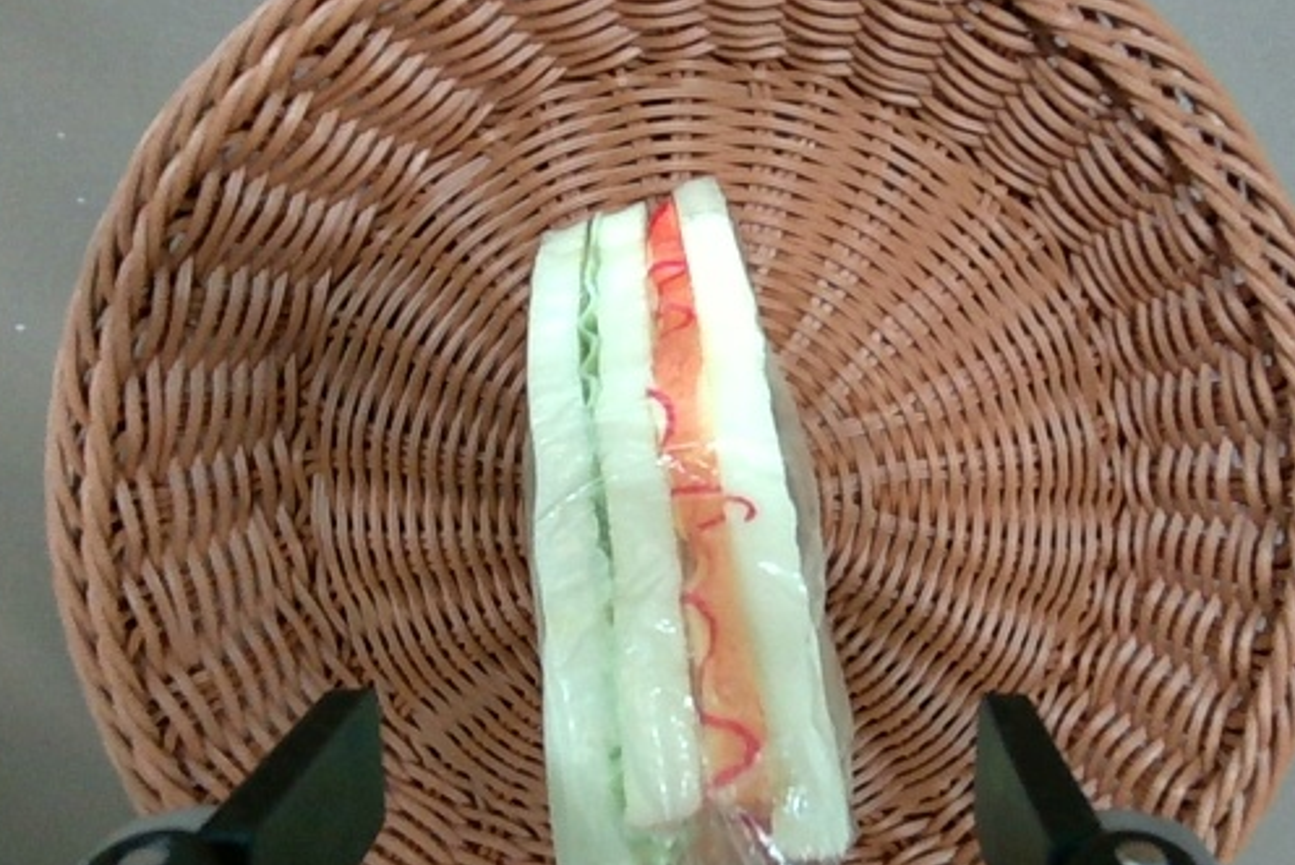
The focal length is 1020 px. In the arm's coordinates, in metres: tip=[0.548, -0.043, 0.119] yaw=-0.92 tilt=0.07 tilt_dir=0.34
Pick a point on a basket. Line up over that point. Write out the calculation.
Basket: at (236, 322)
Where the gripper would land: (687, 705)
Gap right in the image ≈ -0.111 m
Gap up in the image ≈ 0.061 m
Image right, in the arm's axes = (cos(yaw), sin(yaw)) = (cos(-0.92), sin(-0.92)) = (0.606, -0.796)
Image up, in the arm's axes = (-sin(yaw), cos(yaw)) = (0.796, 0.606)
Move = gap right × image right + gap up × image up = -0.111 × (0.606, -0.796) + 0.061 × (0.796, 0.606) = (-0.019, 0.125) m
Goal = tip + move = (0.548, -0.043) + (-0.019, 0.125) = (0.529, 0.082) m
Distance to move = √((-0.019)² + 0.125²) = 0.126 m
Lined up already (within 0.02 m)? 0.126 ≥ 0.02, so no
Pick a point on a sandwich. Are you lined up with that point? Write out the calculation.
Sandwich: at (680, 610)
Where the gripper would land: (687, 705)
Gap right in the image ≈ -0.002 m
Gap up in the image ≈ 0.013 m
Image right, in the arm's axes = (cos(yaw), sin(yaw)) = (cos(-0.92), sin(-0.92)) = (0.606, -0.796)
Image up, in the arm's axes = (-sin(yaw), cos(yaw)) = (0.796, 0.606)
Move = gap right × image right + gap up × image up = -0.002 × (0.606, -0.796) + 0.013 × (0.796, 0.606) = (0.009, 0.009) m
Goal = tip + move = (0.548, -0.043) + (0.009, 0.009) = (0.557, -0.034) m
Distance to move = √(0.009² + 0.009²) = 0.013 m
Lined up (within 0.02 m)? 0.013 < 0.02, so yes
